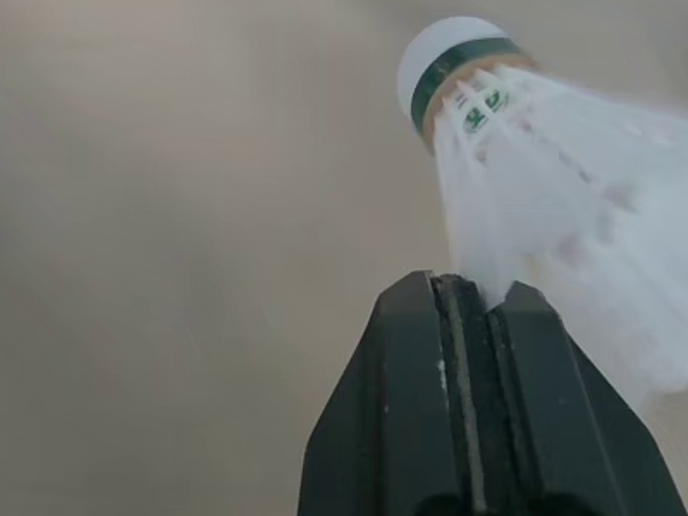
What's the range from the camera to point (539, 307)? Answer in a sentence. The depth is 79 millimetres.
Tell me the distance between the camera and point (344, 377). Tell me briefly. 73 millimetres, roughly.
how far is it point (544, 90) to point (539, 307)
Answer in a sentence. The distance is about 46 millimetres.
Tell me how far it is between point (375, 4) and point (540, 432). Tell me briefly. Roughly 146 millimetres in a straight line.
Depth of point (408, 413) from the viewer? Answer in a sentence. The depth is 62 millimetres.
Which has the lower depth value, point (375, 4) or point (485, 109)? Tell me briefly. Point (485, 109), by the look of it.
